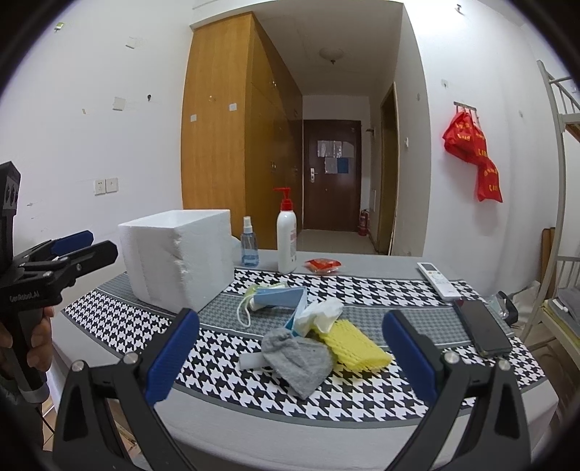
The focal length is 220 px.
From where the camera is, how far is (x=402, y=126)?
5.330 ft

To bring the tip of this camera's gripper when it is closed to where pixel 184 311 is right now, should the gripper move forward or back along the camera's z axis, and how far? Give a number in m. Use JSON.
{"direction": "back", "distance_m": 0.029}

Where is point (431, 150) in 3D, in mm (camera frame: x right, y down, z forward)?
(893, -606, 1100)

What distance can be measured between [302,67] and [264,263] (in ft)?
9.97

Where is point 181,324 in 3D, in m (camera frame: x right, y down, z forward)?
(-0.051, 0.036, 0.091)

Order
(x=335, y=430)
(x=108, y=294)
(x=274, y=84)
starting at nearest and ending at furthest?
(x=335, y=430)
(x=108, y=294)
(x=274, y=84)

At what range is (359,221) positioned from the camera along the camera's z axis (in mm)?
3853

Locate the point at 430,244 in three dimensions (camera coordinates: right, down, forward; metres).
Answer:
(0.937, -0.013, 1.273)

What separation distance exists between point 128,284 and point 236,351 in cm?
37.7

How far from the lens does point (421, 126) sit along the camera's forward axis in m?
1.21

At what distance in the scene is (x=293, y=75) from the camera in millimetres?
2568

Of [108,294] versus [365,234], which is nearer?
[108,294]

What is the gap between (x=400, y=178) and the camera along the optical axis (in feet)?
6.12

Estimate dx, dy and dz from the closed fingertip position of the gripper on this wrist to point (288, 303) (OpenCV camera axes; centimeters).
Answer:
(-0.5, 5.8, 23.6)

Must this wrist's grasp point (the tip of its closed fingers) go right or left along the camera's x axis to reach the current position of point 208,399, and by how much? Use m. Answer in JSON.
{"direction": "left", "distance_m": 0.094}

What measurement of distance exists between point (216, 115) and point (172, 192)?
0.70m

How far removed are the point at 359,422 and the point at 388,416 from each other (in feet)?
0.11

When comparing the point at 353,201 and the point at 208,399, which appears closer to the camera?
the point at 208,399

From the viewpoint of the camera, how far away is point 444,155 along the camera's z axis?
1.08 metres

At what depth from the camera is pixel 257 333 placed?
321 mm

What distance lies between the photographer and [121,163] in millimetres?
1009

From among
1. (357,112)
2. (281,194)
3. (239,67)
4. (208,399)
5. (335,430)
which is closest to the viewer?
(335,430)

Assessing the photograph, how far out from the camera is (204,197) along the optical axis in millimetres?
1645

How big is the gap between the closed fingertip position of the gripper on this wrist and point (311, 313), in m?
0.16

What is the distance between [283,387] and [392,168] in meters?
2.87

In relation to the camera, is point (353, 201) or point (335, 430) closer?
point (335, 430)

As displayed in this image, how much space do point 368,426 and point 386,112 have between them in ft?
10.02
